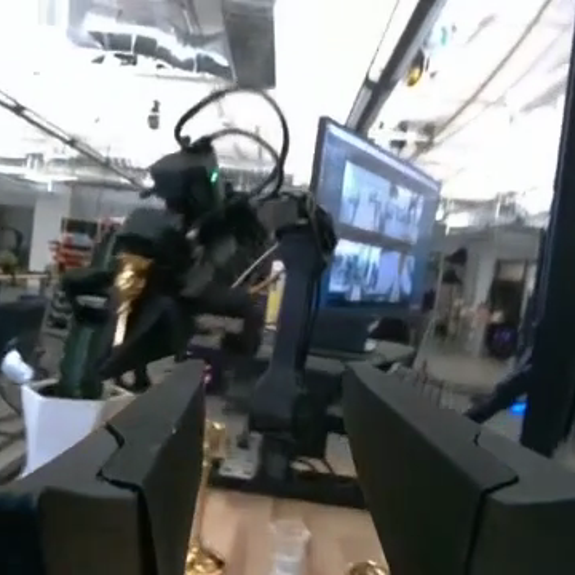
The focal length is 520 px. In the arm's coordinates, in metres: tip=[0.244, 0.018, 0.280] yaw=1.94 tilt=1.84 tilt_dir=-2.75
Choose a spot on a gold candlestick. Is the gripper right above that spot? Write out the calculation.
Gold candlestick: at (134, 264)
Where the gripper would land: below the image
Gap right in the image: about -0.088 m
Gap up in the image: about 0.307 m
Image right, in the arm's axes = (cos(yaw), sin(yaw)) = (cos(1.94), sin(1.94)) = (-0.361, 0.933)
Image up, in the arm's axes = (-sin(yaw), cos(yaw)) = (-0.933, -0.361)
Move = gap right * image right + gap up * image up = -0.088 * (-0.361, 0.933) + 0.307 * (-0.933, -0.361) = (-0.255, -0.193) m
Goal = tip + move = (0.244, 0.018) + (-0.255, -0.193) = (-0.011, -0.175) m
Distance to move = sqrt((-0.255)^2 + (-0.193)^2) = 0.320 m
Lined up (within 0.02 m)? 0.320 >= 0.02, so no
